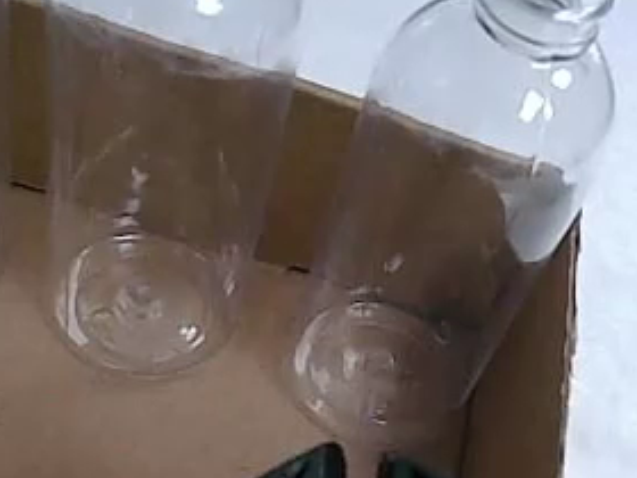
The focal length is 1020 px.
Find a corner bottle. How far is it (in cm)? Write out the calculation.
Pixel: (444, 190)
Opposite edges: (351, 141), (579, 211)
Size in pixels = √((579 − 351)² + (211 − 141)²) = 239 px
Physical size ≈ 4.4 cm
Depth = focal length × physical size / size in pixels = 1020 × 4.4 / 239 = 18.8 cm
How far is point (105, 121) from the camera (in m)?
0.179
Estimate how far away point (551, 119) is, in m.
0.165
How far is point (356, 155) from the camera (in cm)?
19.0
